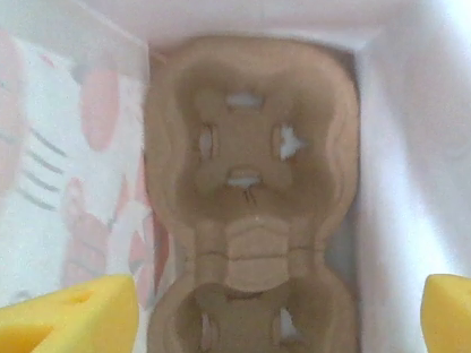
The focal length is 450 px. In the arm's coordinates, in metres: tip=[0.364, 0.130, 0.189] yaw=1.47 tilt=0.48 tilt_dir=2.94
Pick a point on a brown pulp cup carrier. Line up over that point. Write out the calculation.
Brown pulp cup carrier: pixel (251, 118)
Going straight down, the gripper lands at: (264, 201)
Error right in the image ≈ -0.006 m
Error up in the image ≈ 0.045 m
Image right, in the arm's axes = (cos(yaw), sin(yaw)) = (cos(1.47), sin(1.47)) = (0.101, 0.995)
Image up, in the arm's axes = (-sin(yaw), cos(yaw)) = (-0.995, 0.101)
Move = error right × image right + error up × image up = -0.006 × (0.101, 0.995) + 0.045 × (-0.995, 0.101) = (-0.045, -0.001) m
New position = tip + move = (0.364, 0.130) + (-0.045, -0.001) = (0.319, 0.129) m
Distance to move = √((-0.045)² + (-0.001)²) = 0.045 m
Lined up to begin with (within 0.02 m)? 0.045 ≥ 0.02, so no
